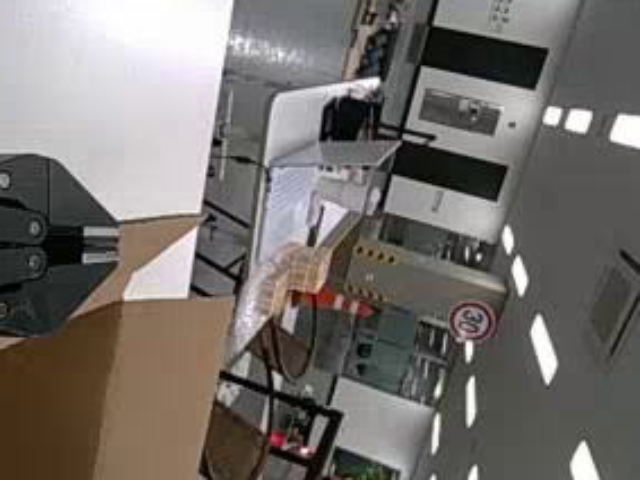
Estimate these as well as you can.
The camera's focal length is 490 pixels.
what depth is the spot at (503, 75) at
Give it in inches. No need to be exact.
387 inches
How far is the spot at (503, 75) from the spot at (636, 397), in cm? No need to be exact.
805 centimeters
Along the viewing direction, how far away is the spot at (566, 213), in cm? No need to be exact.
618 centimeters
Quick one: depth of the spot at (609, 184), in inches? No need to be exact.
198 inches
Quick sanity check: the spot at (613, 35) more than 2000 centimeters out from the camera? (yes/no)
no
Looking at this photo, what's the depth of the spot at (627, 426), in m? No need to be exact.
3.25 meters
